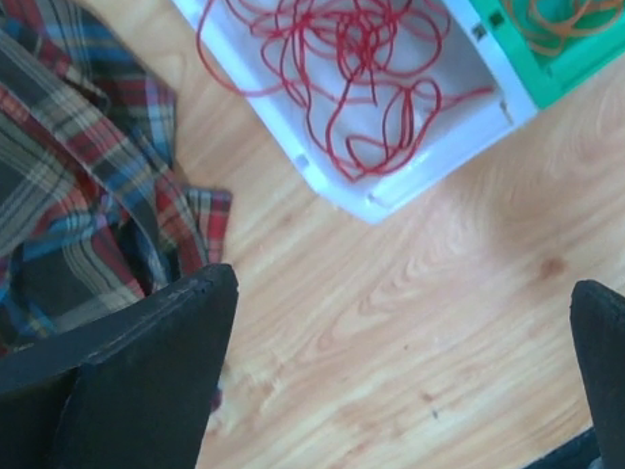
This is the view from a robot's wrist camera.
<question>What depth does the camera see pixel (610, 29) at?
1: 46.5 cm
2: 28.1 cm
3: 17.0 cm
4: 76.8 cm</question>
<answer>2</answer>
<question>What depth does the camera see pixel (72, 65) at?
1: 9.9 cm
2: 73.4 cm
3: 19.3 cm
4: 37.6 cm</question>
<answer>4</answer>
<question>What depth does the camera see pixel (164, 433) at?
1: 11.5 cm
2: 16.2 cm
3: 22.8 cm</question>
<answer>1</answer>
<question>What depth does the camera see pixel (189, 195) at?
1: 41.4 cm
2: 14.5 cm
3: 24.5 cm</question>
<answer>1</answer>
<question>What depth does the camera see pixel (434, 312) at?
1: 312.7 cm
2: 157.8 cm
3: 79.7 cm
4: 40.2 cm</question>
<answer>4</answer>
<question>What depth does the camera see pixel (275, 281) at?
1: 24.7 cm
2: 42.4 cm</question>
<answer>2</answer>
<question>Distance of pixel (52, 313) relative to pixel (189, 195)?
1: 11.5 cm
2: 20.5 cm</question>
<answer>1</answer>
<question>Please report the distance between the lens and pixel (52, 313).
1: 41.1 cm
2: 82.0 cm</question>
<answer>1</answer>
